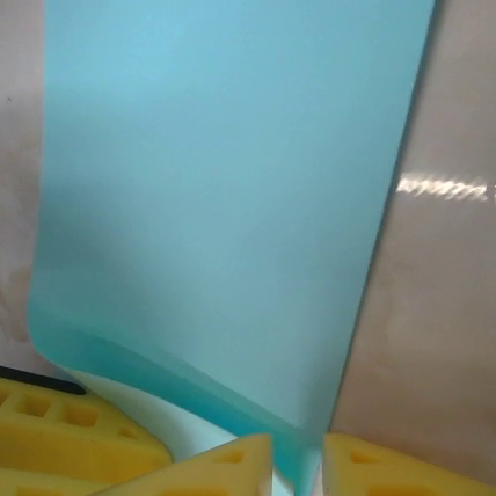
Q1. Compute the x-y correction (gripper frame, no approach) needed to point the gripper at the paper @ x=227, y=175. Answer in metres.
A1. Left by 0.015 metres / up by 0.051 metres.

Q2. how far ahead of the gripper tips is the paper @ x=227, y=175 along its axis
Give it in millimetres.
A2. 27 millimetres.

